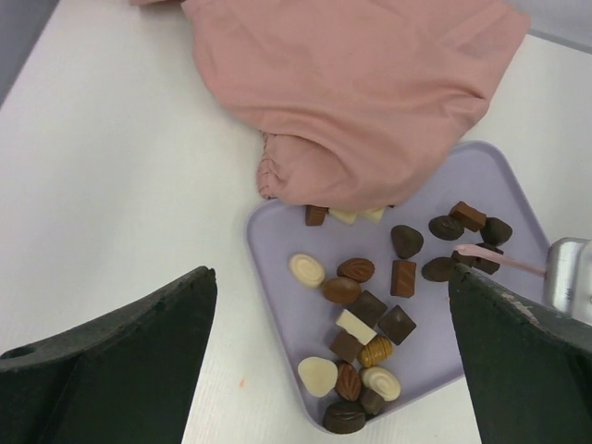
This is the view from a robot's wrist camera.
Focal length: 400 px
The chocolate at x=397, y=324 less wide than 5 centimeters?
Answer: Yes
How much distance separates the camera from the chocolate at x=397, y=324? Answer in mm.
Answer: Roughly 368 millimeters
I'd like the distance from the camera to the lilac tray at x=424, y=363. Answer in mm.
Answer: Roughly 379 millimeters
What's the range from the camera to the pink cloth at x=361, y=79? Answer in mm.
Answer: Roughly 415 millimeters
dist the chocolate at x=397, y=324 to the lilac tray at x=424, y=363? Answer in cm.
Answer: Roughly 5.0 centimeters
